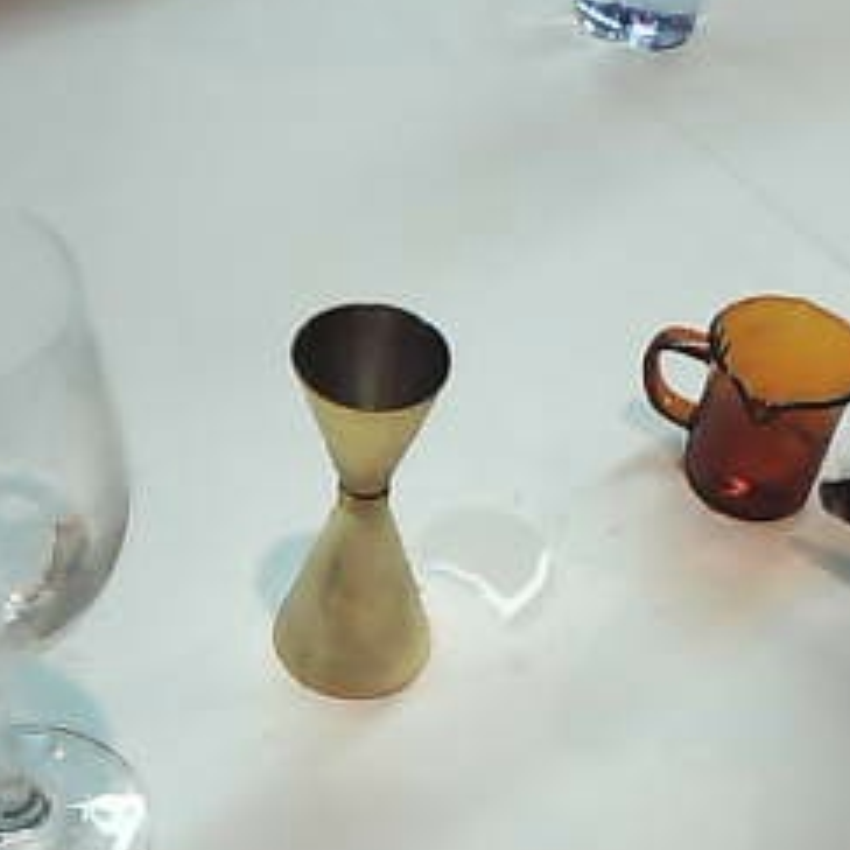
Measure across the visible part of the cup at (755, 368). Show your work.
True span: about 7.5 cm
Endpoints: (693, 485), (792, 300)
Apparent span = sqrt((792 - 693)^2 + (485 - 300)^2) = 210 px
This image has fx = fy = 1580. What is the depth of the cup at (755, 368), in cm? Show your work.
Distance = focal length * true span / apparent span = 1580 * 7.5 / 210 = 56.4 cm
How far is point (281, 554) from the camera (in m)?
0.54
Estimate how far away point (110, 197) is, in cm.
64.6
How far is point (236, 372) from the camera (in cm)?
59.5
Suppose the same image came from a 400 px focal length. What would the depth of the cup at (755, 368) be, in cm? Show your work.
Distance = focal length * true span / apparent span = 400 * 7.5 / 210 = 14.3 cm
